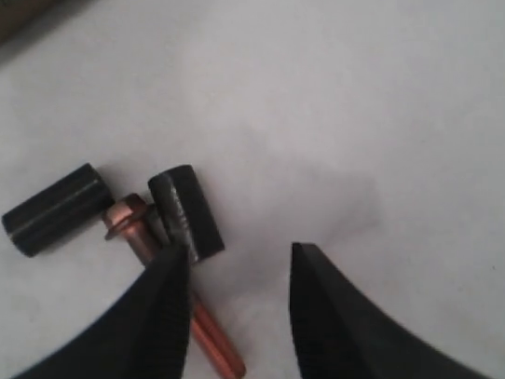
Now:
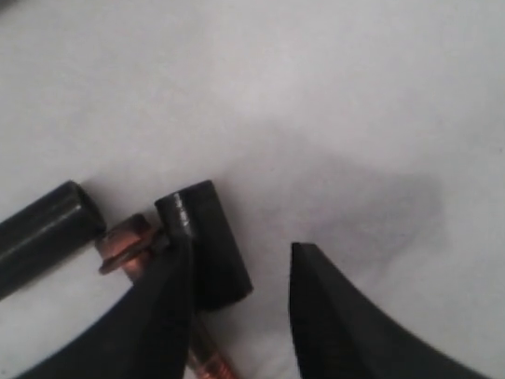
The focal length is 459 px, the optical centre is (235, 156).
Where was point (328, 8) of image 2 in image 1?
[278, 40]
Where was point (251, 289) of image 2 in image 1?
[223, 247]
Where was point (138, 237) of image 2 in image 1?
[132, 211]
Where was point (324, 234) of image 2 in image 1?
[280, 211]
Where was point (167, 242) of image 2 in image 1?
[156, 214]
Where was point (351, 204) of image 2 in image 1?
[301, 188]
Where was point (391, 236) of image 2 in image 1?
[333, 213]
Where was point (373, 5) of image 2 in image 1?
[312, 37]
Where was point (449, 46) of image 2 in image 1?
[372, 67]
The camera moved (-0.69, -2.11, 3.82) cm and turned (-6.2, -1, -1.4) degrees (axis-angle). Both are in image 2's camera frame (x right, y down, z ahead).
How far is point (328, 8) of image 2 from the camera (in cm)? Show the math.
In image 1: (278, 40)
Lens distortion: small
Without the rotation = (278, 40) rotated by (6.2, 1, 1.4) degrees = (291, -14)
Disparity in x = 291 - 328 = -37 px
Pixels from centre = 291 - 235 = 56 px
Depth = (focal length · move right - pixels from centre · move ahead) / disparity = (459 · (-0.69) - 56 · 3.82) / (-37) = (-316.71 - 213.92) / (-37) = -530.63 / (-37) = 14.3 cm
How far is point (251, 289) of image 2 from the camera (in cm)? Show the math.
In image 1: (223, 247)
Lens distortion: small
Without the rotation = (223, 247) rotated by (6.2, 1, 1.4) degrees = (230, 196)
Disparity in y = 196 - 289 = -93 px
Pixels from centre = 196 - 156 = 40 px
Depth = (focal length · move down - pixels from centre · move ahead) / disparity = (459 · (-2.11) - 40 · 3.82) / (-93) = (-968.49 - 152.8) / (-93) = -1121.29 / (-93) = 12.1 cm
